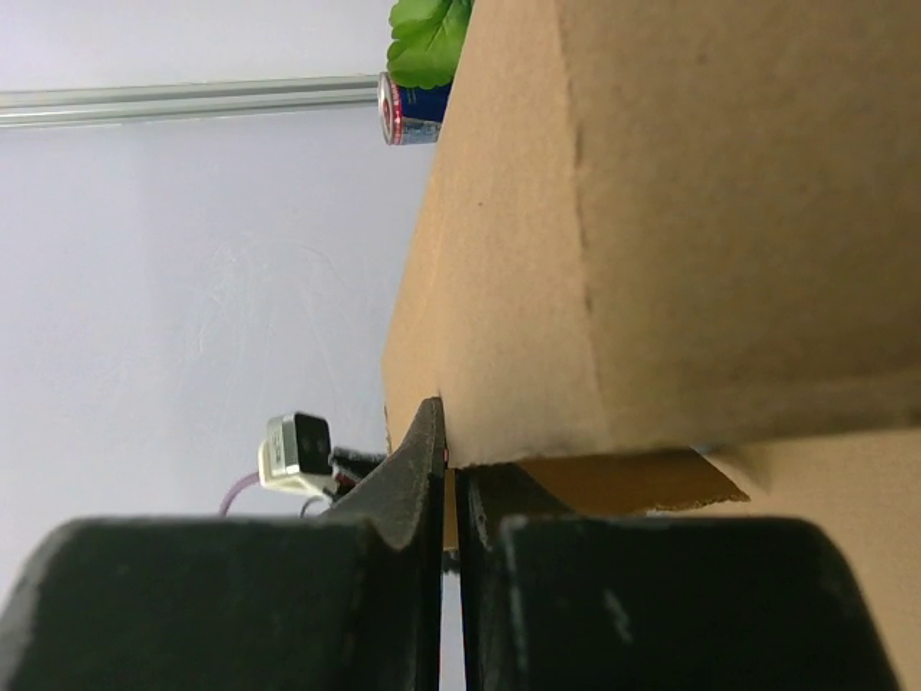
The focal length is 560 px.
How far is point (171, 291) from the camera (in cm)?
68.8
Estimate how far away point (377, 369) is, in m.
0.724
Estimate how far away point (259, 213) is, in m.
0.725
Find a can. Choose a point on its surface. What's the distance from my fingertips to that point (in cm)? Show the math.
Where the fingertips would meet: pixel (449, 415), depth ~ 14.9 cm
Can: pixel (410, 111), depth ~ 39.9 cm
Forward = object depth - fingertip depth = 39.9 - 14.9 = 25.0 cm
Right of the fingertips ~ -3.1 cm
Down from the fingertips ~ -18.5 cm
Total distance = sqrt(forward**2 + right**2 + down**2) = sqrt(25.0**2 + (-3.1)**2 + (-18.5)**2) = 31.3 cm
